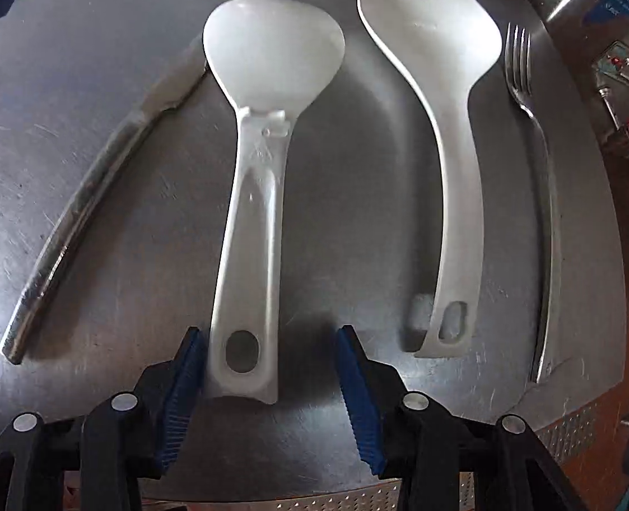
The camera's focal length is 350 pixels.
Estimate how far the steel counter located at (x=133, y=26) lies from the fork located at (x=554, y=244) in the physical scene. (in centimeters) 23.8
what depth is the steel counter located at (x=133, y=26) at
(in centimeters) 13.3
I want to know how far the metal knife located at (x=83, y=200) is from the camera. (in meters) 0.113
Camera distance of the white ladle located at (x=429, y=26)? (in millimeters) 129
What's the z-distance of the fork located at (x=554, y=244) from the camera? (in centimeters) 13.9
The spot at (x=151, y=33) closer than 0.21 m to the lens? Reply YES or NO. YES
